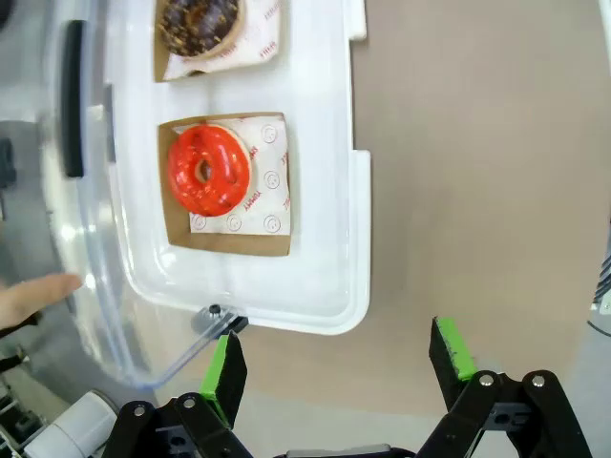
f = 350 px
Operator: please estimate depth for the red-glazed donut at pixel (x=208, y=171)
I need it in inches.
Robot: approx. 12.6 inches
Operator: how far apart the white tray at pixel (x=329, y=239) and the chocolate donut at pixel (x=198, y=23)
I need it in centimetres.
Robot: approx. 25.1 centimetres
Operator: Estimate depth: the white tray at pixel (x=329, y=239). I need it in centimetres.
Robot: approx. 33.0 centimetres
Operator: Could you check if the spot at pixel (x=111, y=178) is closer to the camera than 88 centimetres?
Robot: yes
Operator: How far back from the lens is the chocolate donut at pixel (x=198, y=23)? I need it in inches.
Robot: approx. 11.2 inches
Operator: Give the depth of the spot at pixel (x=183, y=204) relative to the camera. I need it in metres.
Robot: approx. 0.330 metres
